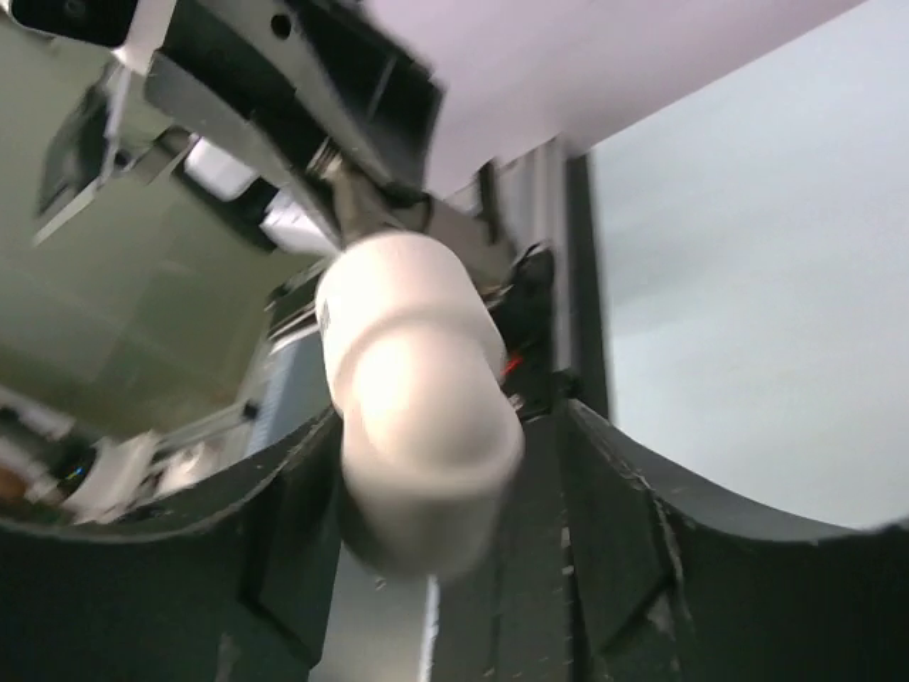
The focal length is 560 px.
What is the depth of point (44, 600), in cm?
4.3
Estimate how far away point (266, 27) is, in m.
0.20
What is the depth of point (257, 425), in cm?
79.0
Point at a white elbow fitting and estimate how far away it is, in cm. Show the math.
Pixel: (412, 340)
Endpoints: (341, 414), (503, 395)
Apparent size = sqrt((503 - 341)^2 + (414 - 395)^2) = 163 px
Physical size ≈ 3.4 cm
Distance = focal length * physical size / apparent size = 560 * 3.4 / 163 = 11.7 cm
